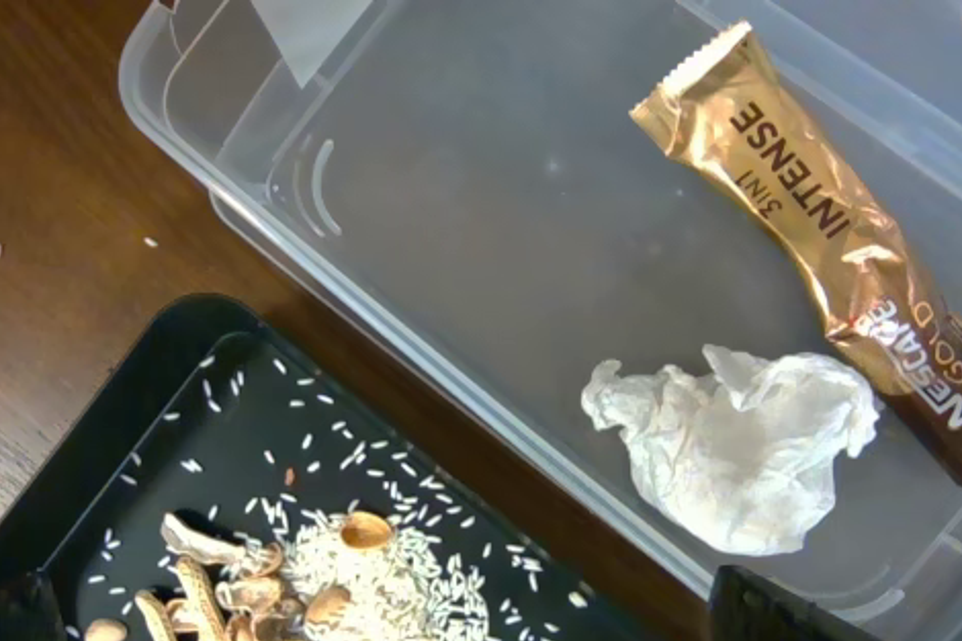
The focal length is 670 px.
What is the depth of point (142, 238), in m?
0.284
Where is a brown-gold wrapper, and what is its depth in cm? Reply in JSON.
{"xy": [827, 246], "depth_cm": 22.5}
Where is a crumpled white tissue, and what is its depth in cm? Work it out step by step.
Position in the image: (746, 439)
Edges: (718, 549), (735, 351)
Span in pixels = sqrt((735 - 718)**2 + (549 - 351)**2) = 199 px
True span ~ 6.3 cm
Depth = focal length * true span / span in pixels = 670 * 6.3 / 199 = 21.2 cm
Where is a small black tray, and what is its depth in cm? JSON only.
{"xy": [123, 492], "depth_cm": 27.7}
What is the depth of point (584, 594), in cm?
25.7
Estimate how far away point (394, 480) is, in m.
0.266
